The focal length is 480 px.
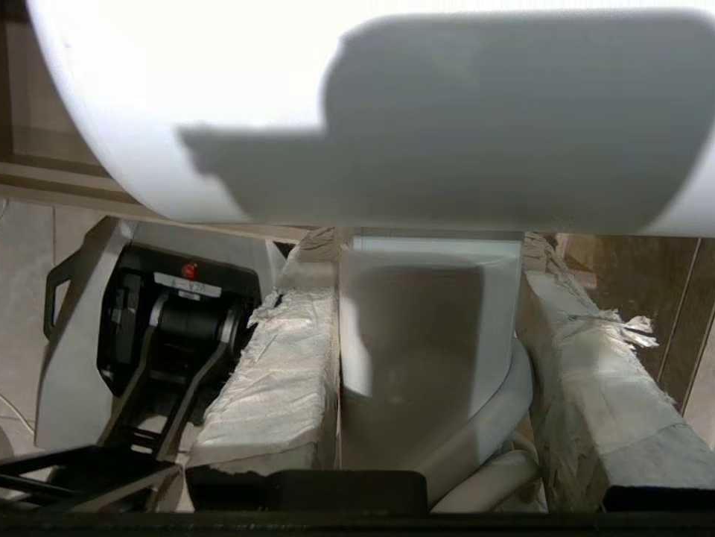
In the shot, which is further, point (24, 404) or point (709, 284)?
point (24, 404)

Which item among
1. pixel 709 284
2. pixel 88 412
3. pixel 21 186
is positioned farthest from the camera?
pixel 88 412

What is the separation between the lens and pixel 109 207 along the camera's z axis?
0.709 meters

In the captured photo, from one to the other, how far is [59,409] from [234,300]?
1.455ft

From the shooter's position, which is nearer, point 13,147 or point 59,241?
point 13,147

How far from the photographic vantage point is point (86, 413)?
992mm

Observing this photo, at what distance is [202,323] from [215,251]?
0.472ft

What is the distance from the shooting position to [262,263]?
34.51 inches

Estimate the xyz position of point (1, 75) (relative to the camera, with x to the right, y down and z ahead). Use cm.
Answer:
(-57.9, -31.4, 80.9)

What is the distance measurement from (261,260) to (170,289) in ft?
0.619

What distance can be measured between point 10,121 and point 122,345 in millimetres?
437

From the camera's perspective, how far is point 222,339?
916mm

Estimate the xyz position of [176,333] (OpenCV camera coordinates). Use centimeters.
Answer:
(-34.1, 12.2, 92.9)

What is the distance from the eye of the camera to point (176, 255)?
2.909 ft

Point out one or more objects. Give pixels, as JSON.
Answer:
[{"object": "hair dryer", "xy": [384, 112]}]

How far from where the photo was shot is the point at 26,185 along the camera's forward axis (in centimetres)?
78.1

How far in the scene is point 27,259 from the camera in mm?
1153

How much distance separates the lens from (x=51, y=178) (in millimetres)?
844
